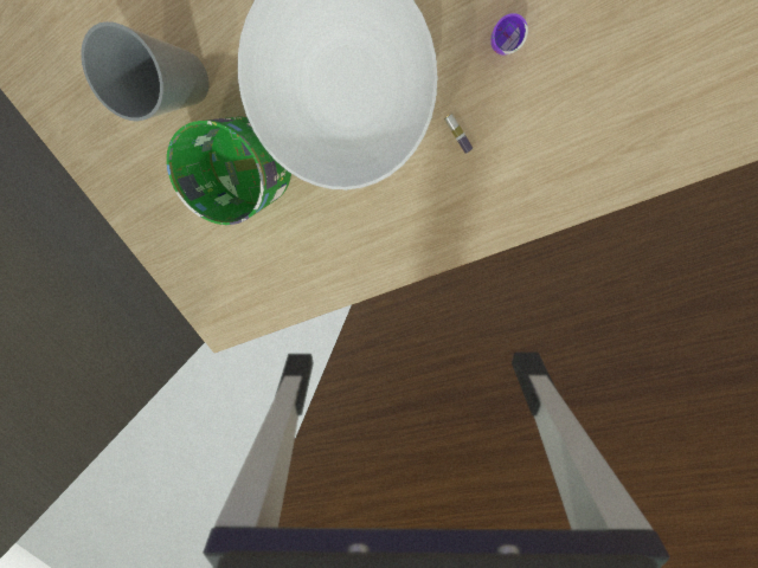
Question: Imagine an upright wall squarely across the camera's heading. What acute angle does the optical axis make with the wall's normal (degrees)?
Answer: 61

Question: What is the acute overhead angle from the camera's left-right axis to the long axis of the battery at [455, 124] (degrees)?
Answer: 53

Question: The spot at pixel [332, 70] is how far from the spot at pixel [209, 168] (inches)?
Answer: 7.7

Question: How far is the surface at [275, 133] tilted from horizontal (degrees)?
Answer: 65

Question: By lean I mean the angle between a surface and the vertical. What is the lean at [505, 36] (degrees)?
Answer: 90

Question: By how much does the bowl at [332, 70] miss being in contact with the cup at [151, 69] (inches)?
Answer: 2.5

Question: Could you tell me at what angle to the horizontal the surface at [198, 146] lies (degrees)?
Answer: 90

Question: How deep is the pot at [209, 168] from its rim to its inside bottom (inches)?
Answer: 3.2

